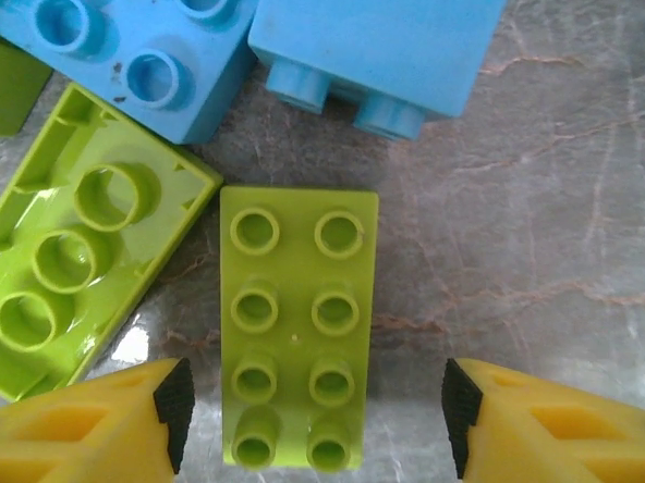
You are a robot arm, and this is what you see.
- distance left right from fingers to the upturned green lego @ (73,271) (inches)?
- The TCP must translate sideways to align with the upturned green lego @ (73,271), by 2.0in left.
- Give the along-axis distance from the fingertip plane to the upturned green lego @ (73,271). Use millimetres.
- Along the gripper's pointing direction, the upturned green lego @ (73,271) lies ahead of the fingertips by 6mm.
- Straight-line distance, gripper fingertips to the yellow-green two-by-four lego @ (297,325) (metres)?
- From the end effector fingertips to the yellow-green two-by-four lego @ (297,325) it is 0.014m.
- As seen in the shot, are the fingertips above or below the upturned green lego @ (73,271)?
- In the shot, the fingertips are below the upturned green lego @ (73,271).
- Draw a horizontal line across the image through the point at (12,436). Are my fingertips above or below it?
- In the image, the fingertips are above the point at (12,436).
